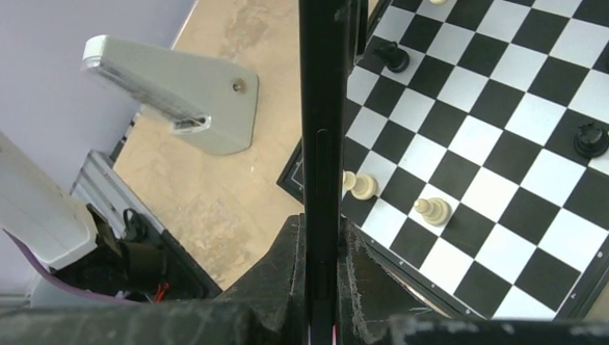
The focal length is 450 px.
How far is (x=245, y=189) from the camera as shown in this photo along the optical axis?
0.569m

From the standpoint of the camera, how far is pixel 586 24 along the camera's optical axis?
0.353 m

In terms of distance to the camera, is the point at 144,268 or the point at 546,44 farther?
the point at 144,268

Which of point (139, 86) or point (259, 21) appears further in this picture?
point (259, 21)

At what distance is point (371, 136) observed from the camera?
452 millimetres

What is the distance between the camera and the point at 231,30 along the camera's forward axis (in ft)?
2.164

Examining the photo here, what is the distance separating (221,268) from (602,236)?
410 millimetres

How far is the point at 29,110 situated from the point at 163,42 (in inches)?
9.29

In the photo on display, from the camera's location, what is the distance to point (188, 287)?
0.575 m

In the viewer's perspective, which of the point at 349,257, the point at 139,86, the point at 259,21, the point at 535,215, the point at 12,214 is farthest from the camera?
the point at 259,21

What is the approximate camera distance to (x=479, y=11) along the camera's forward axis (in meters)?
0.412

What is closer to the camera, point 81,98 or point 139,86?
point 139,86

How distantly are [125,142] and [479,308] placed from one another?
65.1cm

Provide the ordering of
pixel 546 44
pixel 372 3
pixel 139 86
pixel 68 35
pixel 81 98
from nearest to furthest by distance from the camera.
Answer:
1. pixel 546 44
2. pixel 139 86
3. pixel 372 3
4. pixel 68 35
5. pixel 81 98

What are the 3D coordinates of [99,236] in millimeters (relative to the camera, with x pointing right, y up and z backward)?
(-228, -71, -512)

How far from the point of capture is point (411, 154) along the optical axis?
0.422 metres

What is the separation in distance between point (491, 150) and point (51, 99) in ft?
2.172

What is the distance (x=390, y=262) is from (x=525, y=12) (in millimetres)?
252

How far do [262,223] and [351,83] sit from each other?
194 millimetres

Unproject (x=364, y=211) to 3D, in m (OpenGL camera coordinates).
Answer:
(0.059, -0.038, -0.439)

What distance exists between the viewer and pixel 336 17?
0.071 m

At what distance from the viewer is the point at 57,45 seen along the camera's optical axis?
2.266 ft

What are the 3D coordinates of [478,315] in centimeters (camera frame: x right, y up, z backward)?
(14.0, -11.5, -35.5)
